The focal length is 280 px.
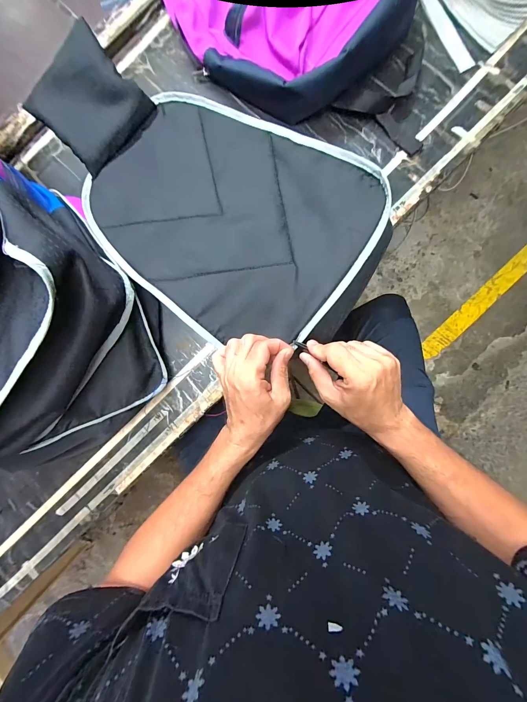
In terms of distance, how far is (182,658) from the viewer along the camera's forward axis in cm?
18.1

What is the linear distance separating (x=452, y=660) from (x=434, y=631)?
0.01 metres

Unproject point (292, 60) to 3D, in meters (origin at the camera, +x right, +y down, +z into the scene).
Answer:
(0.044, -0.450, 0.440)

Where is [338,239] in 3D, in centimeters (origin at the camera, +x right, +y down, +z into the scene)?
(9.9, -14.7, 37.7)

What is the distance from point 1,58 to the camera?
54.7 cm

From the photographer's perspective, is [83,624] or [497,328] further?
[497,328]

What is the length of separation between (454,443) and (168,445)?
1.15 m

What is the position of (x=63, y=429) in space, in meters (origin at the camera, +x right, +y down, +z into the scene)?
(-0.287, 0.112, 0.408)

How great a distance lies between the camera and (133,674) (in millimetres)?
181

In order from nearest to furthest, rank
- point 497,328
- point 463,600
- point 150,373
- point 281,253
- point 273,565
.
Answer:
point 463,600, point 273,565, point 281,253, point 150,373, point 497,328

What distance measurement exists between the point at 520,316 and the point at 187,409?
1363 millimetres

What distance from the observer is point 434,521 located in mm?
253

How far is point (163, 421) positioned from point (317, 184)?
43.3 centimetres

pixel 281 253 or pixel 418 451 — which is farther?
pixel 281 253

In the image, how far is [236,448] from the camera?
1.154ft

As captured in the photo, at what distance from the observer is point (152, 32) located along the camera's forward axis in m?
0.54

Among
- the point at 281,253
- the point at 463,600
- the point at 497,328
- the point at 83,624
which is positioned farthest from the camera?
the point at 497,328

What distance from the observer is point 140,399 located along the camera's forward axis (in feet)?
1.43

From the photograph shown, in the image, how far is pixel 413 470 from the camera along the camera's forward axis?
339 millimetres

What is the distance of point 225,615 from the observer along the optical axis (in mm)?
198

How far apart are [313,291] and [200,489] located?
29.1cm

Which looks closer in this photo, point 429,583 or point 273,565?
point 429,583

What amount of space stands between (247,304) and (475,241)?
1.25 metres
